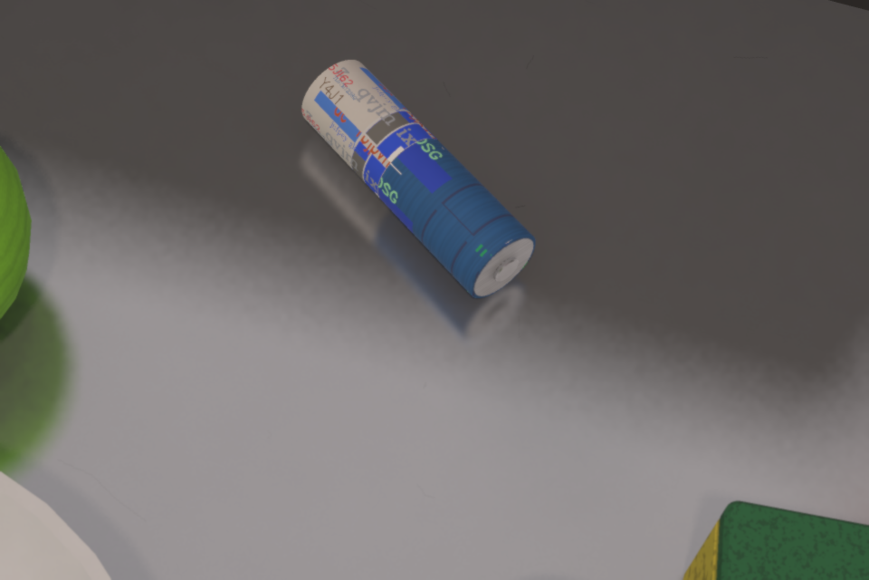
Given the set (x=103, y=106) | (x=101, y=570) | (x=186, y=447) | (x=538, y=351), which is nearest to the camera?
(x=101, y=570)

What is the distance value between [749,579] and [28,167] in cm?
20.7

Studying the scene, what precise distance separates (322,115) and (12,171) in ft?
0.269

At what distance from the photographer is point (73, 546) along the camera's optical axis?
0.251 metres

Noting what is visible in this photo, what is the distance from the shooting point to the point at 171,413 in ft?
1.009

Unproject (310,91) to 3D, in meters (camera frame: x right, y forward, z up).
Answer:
(-0.032, 0.343, 0.051)

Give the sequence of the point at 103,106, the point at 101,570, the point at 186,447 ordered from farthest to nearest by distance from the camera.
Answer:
the point at 103,106
the point at 186,447
the point at 101,570

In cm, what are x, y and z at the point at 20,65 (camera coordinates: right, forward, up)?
(-11.3, 36.2, 6.1)

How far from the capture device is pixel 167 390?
1.020ft

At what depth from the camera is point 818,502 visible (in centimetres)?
30.8

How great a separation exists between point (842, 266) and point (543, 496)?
106 millimetres

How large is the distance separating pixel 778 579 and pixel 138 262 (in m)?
0.171

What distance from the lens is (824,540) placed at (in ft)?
0.854

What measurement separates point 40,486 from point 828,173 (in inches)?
8.67

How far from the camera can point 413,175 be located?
326mm

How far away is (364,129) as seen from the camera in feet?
1.096

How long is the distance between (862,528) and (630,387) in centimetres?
7.3

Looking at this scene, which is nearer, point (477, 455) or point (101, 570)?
point (101, 570)

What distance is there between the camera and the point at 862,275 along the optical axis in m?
0.345

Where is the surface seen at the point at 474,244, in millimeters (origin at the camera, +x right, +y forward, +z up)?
(10, 317, 11)

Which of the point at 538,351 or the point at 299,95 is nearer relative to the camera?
the point at 538,351

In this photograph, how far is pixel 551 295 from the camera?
13.14 inches

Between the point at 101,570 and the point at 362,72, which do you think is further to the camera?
the point at 362,72
